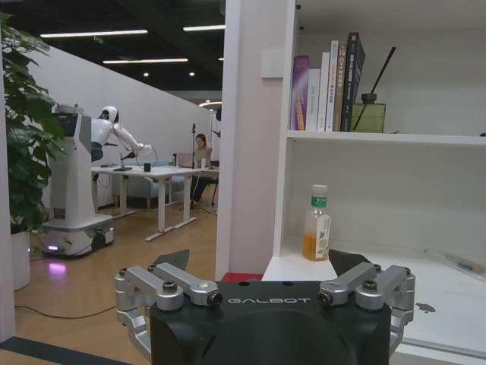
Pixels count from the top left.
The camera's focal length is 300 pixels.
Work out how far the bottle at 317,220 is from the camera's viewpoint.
Its depth is about 0.788 m.
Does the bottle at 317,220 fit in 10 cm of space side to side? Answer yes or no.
yes
